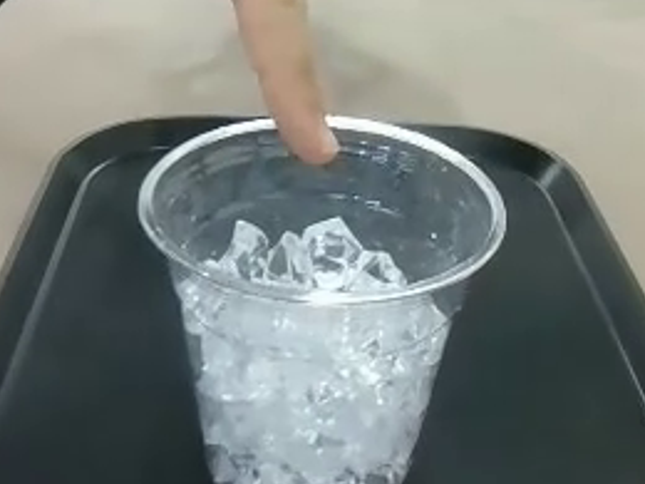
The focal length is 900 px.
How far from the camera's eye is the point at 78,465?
0.29 meters

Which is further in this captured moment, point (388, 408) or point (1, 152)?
point (1, 152)

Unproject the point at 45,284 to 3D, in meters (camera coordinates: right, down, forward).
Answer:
(-0.118, 0.017, 0.370)

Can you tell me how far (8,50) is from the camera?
60.5cm

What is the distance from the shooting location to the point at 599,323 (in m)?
0.36

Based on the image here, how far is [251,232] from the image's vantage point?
0.859 ft

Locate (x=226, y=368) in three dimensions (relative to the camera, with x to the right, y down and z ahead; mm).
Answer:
(-24, 32, 224)

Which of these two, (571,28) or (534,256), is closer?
(534,256)

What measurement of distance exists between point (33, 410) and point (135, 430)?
3.9 cm

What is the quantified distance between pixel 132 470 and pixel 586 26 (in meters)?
0.55

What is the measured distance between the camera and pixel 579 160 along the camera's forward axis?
493 mm

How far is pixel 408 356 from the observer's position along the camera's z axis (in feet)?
0.73

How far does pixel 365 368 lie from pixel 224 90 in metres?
0.36

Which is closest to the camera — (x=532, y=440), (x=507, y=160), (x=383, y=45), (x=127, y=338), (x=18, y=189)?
(x=532, y=440)

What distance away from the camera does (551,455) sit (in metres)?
0.30

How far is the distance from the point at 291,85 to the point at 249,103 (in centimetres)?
30.8

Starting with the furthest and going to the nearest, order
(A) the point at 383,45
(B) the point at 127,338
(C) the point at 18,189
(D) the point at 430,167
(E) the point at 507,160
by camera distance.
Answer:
1. (A) the point at 383,45
2. (E) the point at 507,160
3. (C) the point at 18,189
4. (B) the point at 127,338
5. (D) the point at 430,167

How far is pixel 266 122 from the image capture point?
259 millimetres

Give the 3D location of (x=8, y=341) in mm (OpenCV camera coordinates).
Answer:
(-120, 37, 329)

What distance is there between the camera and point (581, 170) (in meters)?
0.49

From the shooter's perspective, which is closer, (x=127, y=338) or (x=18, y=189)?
(x=127, y=338)

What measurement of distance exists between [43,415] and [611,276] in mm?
242

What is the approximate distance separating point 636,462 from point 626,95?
34.7 centimetres
